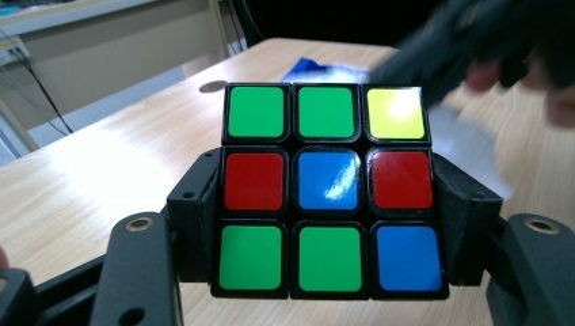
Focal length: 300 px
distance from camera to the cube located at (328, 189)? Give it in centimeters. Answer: 8.3
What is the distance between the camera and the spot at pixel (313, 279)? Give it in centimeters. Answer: 7.7
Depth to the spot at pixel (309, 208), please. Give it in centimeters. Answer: 8.2
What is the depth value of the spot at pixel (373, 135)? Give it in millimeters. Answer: 88
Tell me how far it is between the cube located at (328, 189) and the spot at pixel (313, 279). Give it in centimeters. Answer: 2.4
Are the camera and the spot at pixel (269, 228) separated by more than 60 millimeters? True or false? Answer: true
